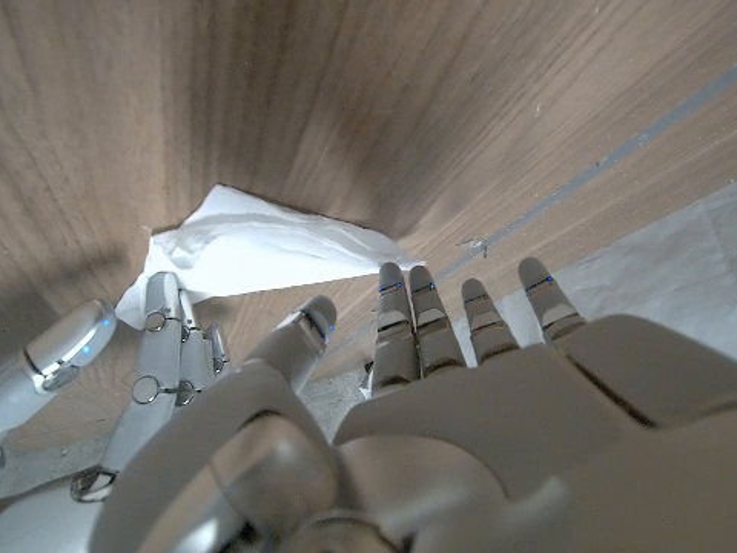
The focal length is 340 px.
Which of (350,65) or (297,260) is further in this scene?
(297,260)

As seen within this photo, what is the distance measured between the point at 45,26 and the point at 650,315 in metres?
0.530

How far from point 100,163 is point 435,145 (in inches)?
5.12

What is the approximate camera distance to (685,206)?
1.253 ft

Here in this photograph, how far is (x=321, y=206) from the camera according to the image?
0.180 m

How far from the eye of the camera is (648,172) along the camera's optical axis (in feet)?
0.870

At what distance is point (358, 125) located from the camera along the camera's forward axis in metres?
0.136

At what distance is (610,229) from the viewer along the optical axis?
38.7 centimetres

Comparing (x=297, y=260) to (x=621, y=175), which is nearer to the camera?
(x=297, y=260)

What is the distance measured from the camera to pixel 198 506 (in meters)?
0.049

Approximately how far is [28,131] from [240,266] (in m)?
0.091

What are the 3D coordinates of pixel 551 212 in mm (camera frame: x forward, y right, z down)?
(284, 156, -49)

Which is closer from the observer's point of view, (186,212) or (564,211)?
(186,212)

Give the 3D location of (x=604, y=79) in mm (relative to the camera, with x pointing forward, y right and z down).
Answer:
(151, 106, -81)

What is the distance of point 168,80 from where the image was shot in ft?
0.333

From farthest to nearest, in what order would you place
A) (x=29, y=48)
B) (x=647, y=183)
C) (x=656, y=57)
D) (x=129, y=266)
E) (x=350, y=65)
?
(x=647, y=183) > (x=129, y=266) > (x=656, y=57) > (x=350, y=65) > (x=29, y=48)

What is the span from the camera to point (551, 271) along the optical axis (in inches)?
19.97

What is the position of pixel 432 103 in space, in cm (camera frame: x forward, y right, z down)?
(13.6, 2.6, -6.3)

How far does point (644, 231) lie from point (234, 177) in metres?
0.491

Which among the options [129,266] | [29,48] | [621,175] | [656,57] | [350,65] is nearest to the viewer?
[29,48]

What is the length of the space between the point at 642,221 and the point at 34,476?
1.166 metres

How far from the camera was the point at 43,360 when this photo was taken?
14.3cm
